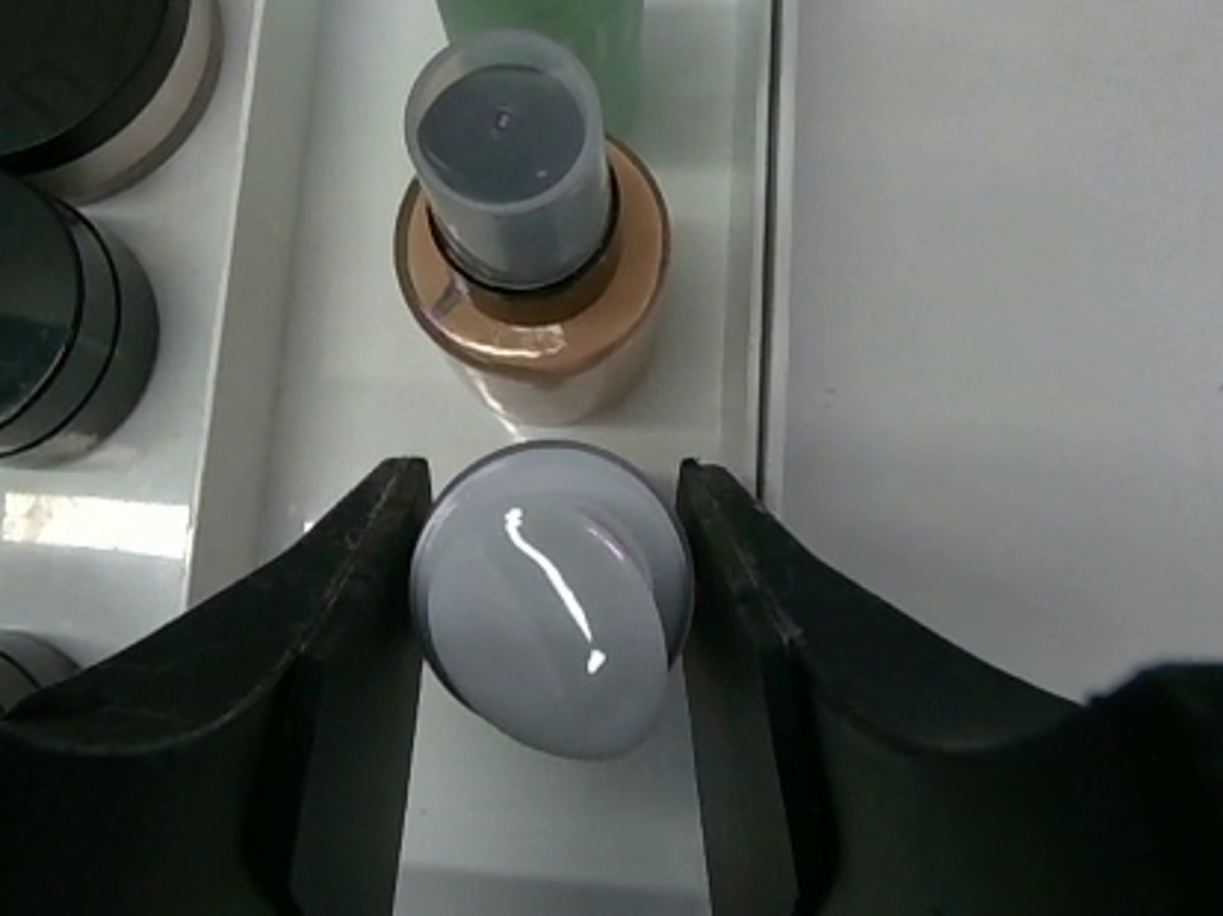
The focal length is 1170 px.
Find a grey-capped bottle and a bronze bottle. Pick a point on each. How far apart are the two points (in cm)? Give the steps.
Grey-capped bottle: at (553, 624), depth ~ 11.0 cm
Bronze bottle: at (536, 276), depth ~ 13.1 cm
Gap across the image ~ 3.4 cm
Depth gap = 13.1 - 11.0 = 2.1 cm
Straight-line distance = sqrt(gap across the image**2 + depth gap**2) = sqrt(3.4**2 + 2.1**2) = 4.0 cm
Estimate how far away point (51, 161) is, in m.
0.19
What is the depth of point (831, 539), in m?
0.20
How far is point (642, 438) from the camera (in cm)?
19.9
